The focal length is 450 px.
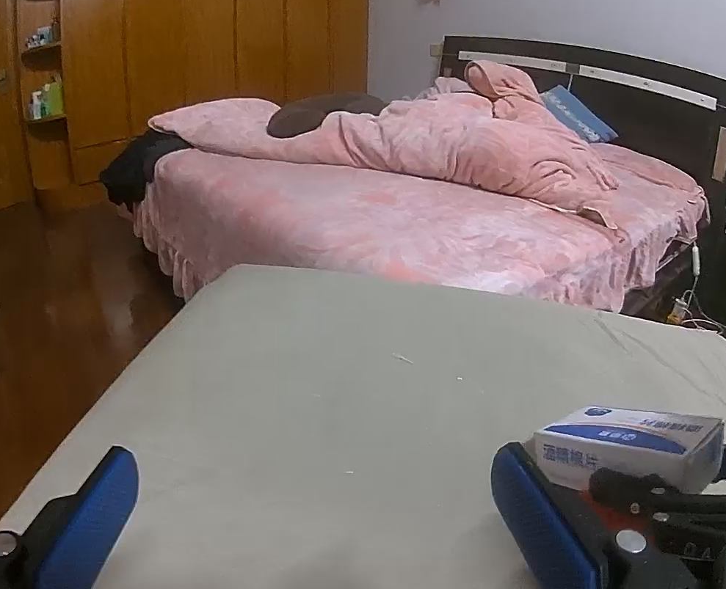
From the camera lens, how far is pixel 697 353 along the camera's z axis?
377 mm

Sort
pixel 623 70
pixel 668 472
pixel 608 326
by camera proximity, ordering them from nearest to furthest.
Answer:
pixel 668 472 → pixel 608 326 → pixel 623 70

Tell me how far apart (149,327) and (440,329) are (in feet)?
3.87

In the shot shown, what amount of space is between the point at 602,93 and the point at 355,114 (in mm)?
1600

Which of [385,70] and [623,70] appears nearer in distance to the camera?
[623,70]

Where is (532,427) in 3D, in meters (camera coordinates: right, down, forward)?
(0.117, 0.088, 0.283)

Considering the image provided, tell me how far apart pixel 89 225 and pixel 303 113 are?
1.60 metres

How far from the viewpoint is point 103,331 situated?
125.8 centimetres

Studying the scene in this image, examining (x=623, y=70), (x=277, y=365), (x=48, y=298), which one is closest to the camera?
(x=277, y=365)

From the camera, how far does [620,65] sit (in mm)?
1832

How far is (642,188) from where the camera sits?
139.9 centimetres

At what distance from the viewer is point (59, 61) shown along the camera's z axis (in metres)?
2.12

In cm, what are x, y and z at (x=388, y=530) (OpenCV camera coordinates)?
(1.6, 12.1, 21.0)

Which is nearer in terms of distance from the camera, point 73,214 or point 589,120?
point 589,120

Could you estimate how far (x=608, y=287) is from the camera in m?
0.93

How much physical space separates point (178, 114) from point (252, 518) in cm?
169.7

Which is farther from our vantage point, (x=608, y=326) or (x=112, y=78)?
(x=112, y=78)

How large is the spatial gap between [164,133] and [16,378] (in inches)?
40.01

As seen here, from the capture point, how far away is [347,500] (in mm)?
226

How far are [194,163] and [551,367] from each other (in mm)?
1165

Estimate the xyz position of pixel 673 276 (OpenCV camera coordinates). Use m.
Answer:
(1.022, -0.075, 1.218)

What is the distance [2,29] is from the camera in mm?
1914

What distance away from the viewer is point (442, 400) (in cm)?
30.5
